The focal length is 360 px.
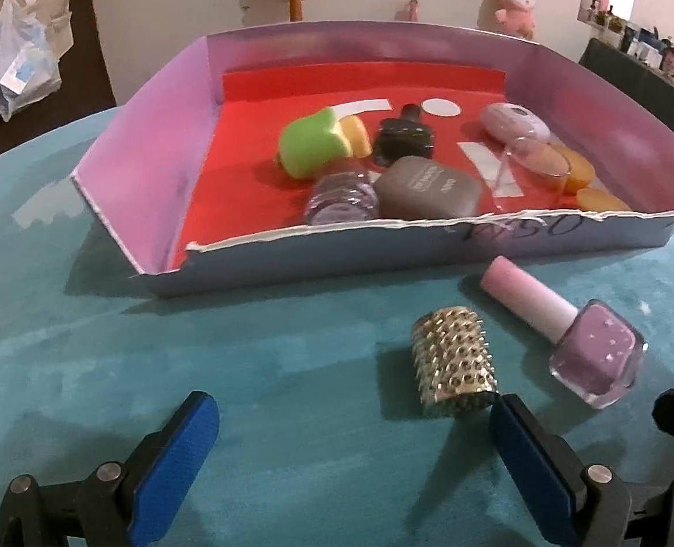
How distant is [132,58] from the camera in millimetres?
939

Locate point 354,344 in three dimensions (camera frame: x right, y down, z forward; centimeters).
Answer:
(0.6, 2.6, 12.9)

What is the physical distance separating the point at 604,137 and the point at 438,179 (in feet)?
0.608

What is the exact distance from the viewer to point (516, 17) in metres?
0.862

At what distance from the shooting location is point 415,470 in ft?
0.323

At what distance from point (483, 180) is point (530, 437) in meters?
0.162

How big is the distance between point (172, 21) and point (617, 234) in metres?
1.302

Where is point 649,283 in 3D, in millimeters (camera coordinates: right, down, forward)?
(179, 2, 148)

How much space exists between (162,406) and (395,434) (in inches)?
3.27

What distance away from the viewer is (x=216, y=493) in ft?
0.306

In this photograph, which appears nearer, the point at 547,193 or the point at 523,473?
the point at 523,473

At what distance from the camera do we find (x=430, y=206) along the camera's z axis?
0.149 metres

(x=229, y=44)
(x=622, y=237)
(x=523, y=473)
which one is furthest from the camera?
(x=229, y=44)

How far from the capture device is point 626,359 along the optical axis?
0.100 meters

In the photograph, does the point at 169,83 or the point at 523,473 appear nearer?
the point at 523,473

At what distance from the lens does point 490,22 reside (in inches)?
37.77

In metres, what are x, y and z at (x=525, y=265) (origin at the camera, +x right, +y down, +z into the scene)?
(0.089, -0.005, 0.153)

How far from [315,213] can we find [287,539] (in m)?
0.113

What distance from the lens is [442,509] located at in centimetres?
8.9

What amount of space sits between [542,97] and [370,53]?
0.172 m

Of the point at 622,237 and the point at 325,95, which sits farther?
the point at 325,95

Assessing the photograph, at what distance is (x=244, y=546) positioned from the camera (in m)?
0.082

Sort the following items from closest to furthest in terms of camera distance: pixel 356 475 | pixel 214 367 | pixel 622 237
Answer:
pixel 356 475 → pixel 214 367 → pixel 622 237
